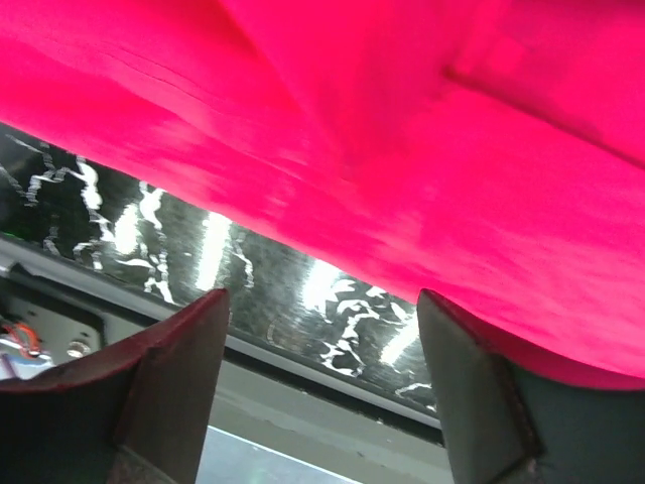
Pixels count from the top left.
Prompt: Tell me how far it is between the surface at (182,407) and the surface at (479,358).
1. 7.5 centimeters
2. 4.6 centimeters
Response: 1

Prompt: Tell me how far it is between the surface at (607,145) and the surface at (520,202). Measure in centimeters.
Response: 3.2 centimeters

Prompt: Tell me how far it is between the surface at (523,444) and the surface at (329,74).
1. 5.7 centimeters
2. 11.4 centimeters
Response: 2

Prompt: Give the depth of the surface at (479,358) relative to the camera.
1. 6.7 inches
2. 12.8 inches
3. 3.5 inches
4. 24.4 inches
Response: 3

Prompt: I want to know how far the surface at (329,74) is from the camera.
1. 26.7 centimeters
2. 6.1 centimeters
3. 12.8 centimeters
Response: 3

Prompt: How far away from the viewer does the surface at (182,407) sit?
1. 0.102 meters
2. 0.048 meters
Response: 1

